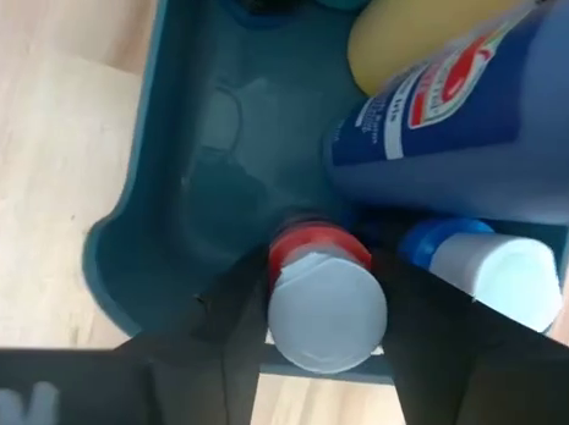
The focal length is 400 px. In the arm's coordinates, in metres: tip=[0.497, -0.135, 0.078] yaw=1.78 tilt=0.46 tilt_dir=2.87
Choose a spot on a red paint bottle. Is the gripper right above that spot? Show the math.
Red paint bottle: pixel (323, 299)
Spot straight below the gripper: (327, 288)
Error right in the image ≈ -0.009 m
Error up in the image ≈ 0.000 m
Image right, in the arm's axes = (cos(yaw), sin(yaw)) = (cos(1.78), sin(1.78)) = (-0.208, 0.978)
Image up, in the arm's axes = (-sin(yaw), cos(yaw)) = (-0.978, -0.208)
Move = error right × image right + error up × image up = -0.009 × (-0.208, 0.978) + 0.000 × (-0.978, -0.208) = (0.002, -0.009) m
Goal = tip + move = (0.497, -0.135) + (0.002, -0.009) = (0.499, -0.144) m
Length of the move = √(0.002² + (-0.009)²) = 0.009 m
Lined up (within 0.02 m)? 0.009 < 0.02, so yes
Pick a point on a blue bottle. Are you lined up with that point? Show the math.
Blue bottle: pixel (488, 263)
Spot straight below the gripper: (327, 288)
Error right in the image ≈ 0.032 m
Error up in the image ≈ 0.007 m
Image right, in the arm's axes = (cos(yaw), sin(yaw)) = (cos(1.78), sin(1.78)) = (-0.208, 0.978)
Image up, in the arm's axes = (-sin(yaw), cos(yaw)) = (-0.978, -0.208)
Move = error right × image right + error up × image up = 0.032 × (-0.208, 0.978) + 0.007 × (-0.978, -0.208) = (-0.014, 0.030) m
Goal = tip + move = (0.497, -0.135) + (-0.014, 0.030) = (0.483, -0.105) m
Length of the move = √((-0.014)² + 0.030²) = 0.033 m
Lined up (within 0.02 m)? 0.033 ≥ 0.02, so no
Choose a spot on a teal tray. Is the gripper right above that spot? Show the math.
Teal tray: pixel (164, 183)
Spot straight below the gripper: (327, 288)
Error right in the image ≈ -0.049 m
Error up in the image ≈ 0.036 m
Image right, in the arm's axes = (cos(yaw), sin(yaw)) = (cos(1.78), sin(1.78)) = (-0.208, 0.978)
Image up, in the arm's axes = (-sin(yaw), cos(yaw)) = (-0.978, -0.208)
Move = error right × image right + error up × image up = -0.049 × (-0.208, 0.978) + 0.036 × (-0.978, -0.208) = (-0.025, -0.055) m
Goal = tip + move = (0.497, -0.135) + (-0.025, -0.055) = (0.472, -0.190) m
Length of the move = √((-0.025)² + (-0.055)²) = 0.060 m
Lined up (within 0.02 m)? 0.060 ≥ 0.02, so no
